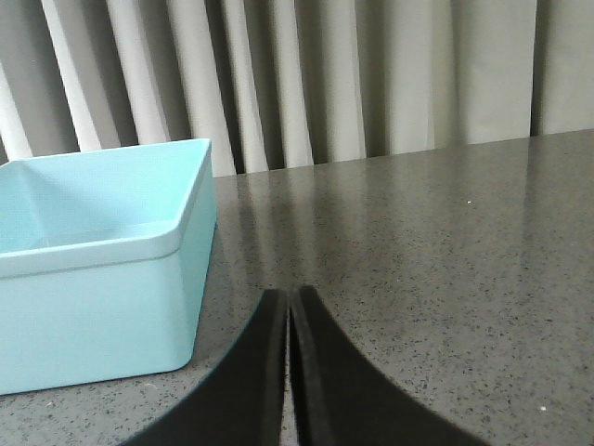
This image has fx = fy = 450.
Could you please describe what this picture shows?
A light blue open-topped container sits at the left of a dark speckled surface, with pale vertical folds like a curtain behind it and the dark tips of a gripper at the bottom edge.
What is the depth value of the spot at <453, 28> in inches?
29.1
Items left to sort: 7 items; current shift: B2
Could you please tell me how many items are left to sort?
7 items.
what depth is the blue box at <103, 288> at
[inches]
10.8
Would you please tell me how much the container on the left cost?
I'm sorry, but the photo can't tell me its price.
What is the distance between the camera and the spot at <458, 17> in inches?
28.9
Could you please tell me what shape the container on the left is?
It looks rectangular, with slightly rounded corners.
